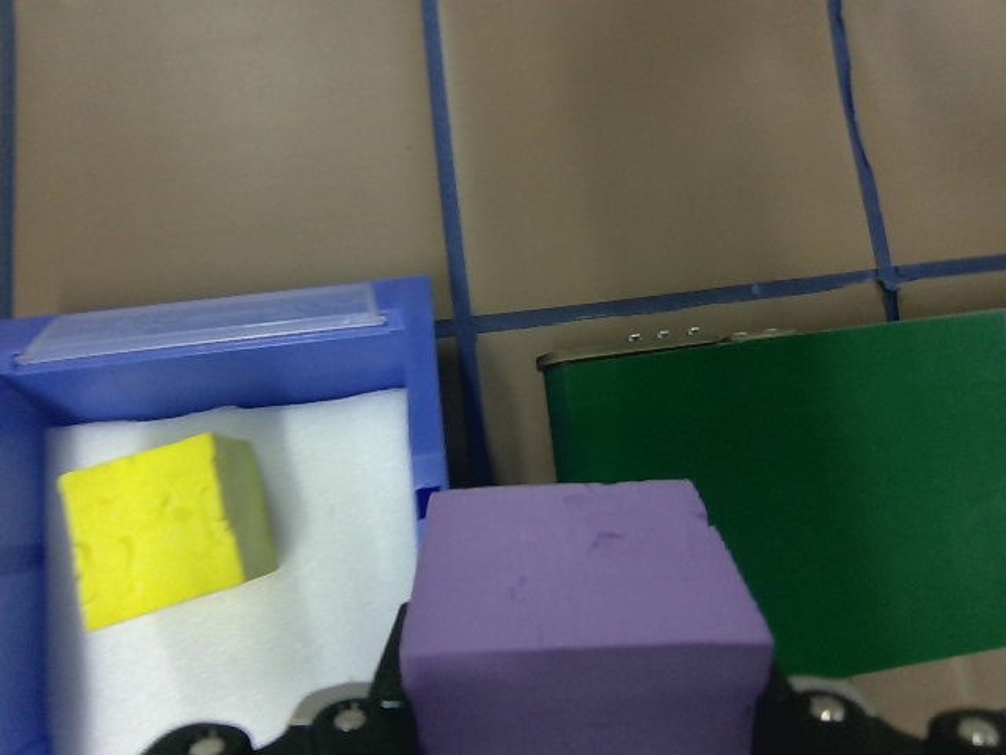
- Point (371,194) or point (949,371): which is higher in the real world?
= point (949,371)
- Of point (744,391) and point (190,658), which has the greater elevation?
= point (744,391)
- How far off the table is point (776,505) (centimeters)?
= 7.1
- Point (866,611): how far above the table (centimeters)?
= 7.2
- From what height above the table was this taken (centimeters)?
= 38.3
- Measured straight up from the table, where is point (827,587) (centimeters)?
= 7.1
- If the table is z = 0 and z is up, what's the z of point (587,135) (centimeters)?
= 0.0
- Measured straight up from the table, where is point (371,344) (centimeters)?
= 6.0
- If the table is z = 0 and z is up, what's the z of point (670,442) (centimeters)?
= 7.1
